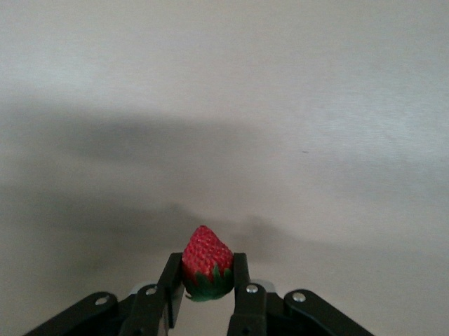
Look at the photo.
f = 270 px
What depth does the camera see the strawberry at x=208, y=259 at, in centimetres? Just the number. 14.1
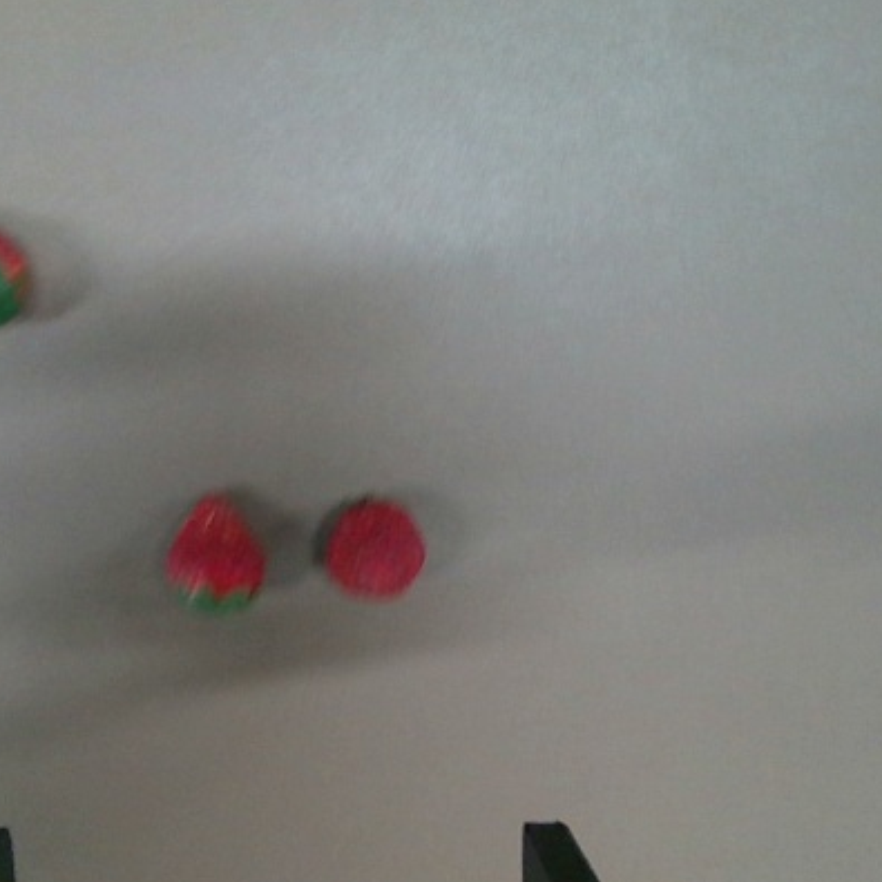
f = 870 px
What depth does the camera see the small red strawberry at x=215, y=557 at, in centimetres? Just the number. 27.3
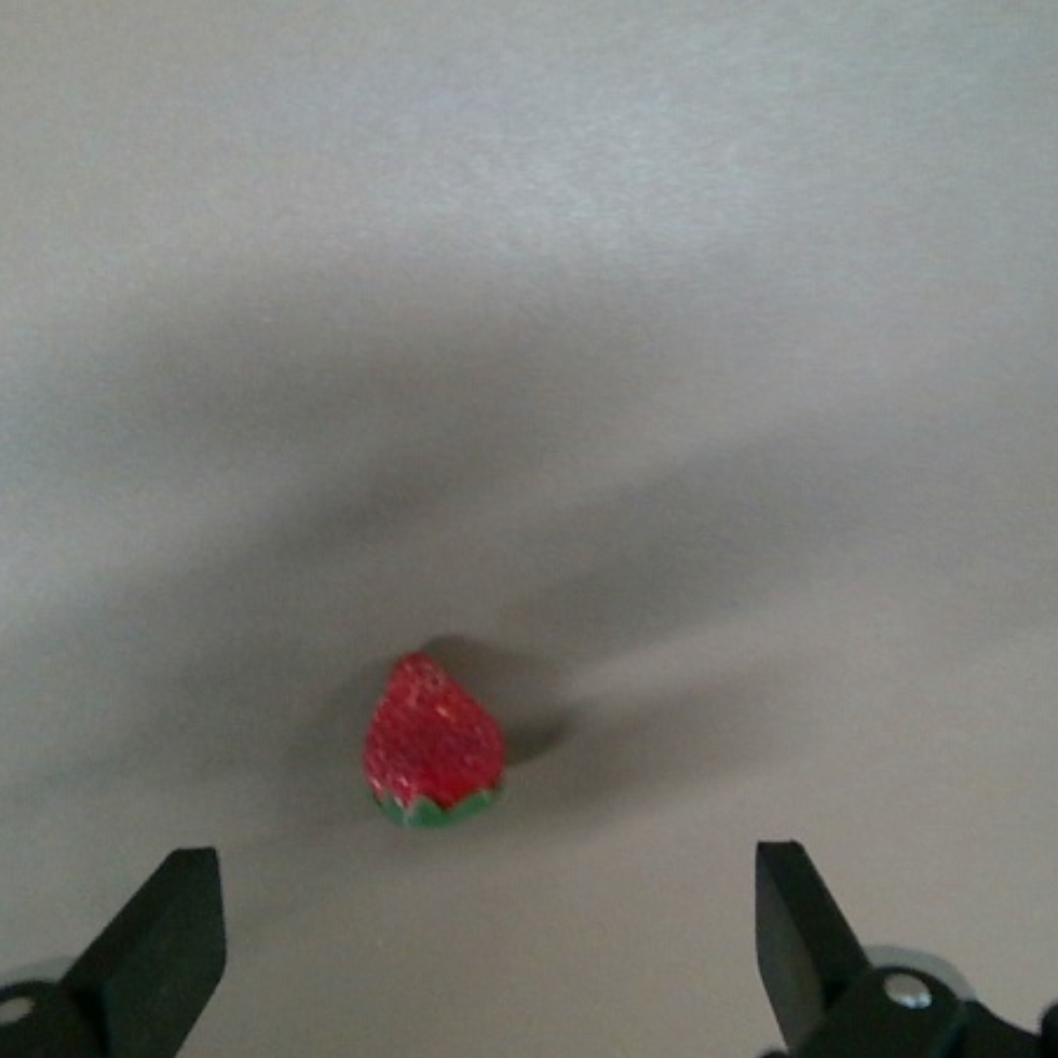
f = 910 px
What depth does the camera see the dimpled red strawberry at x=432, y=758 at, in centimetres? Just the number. 19.4
